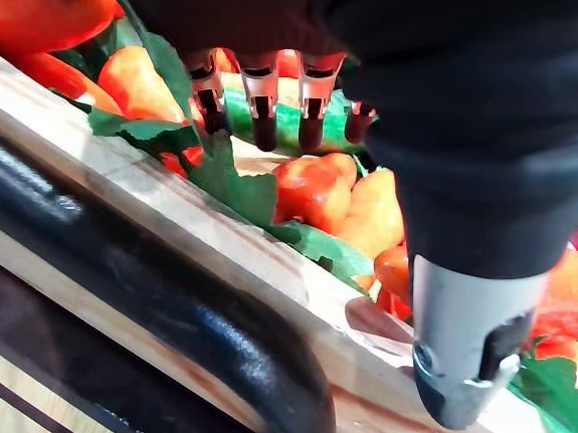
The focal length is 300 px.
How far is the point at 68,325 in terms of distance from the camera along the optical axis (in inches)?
5.11

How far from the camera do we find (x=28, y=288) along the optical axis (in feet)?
0.433

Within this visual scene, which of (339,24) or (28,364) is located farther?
(28,364)

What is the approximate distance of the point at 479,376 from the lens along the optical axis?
9.0 cm

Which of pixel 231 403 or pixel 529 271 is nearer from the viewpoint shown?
pixel 529 271

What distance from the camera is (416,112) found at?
0.055 m

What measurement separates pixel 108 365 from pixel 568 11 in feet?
0.577

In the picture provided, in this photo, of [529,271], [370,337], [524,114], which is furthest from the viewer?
[370,337]

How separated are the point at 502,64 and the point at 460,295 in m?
0.053

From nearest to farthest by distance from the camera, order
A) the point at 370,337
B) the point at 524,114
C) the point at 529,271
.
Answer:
the point at 524,114, the point at 529,271, the point at 370,337

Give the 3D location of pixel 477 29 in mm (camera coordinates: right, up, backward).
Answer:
(28, 28, -45)

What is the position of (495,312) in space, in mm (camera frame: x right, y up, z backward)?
(51, -24, -74)

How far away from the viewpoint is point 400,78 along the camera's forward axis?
0.055 m

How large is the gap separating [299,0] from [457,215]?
53mm

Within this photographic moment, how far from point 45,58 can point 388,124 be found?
194 mm

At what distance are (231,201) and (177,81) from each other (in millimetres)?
60

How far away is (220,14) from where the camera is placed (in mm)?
92

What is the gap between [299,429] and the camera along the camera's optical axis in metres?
0.101

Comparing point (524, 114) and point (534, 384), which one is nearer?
point (524, 114)

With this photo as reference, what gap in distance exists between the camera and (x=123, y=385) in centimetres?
13.0

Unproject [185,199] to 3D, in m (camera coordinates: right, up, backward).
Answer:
(-0.037, 0.006, -0.110)

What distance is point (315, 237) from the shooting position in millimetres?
135
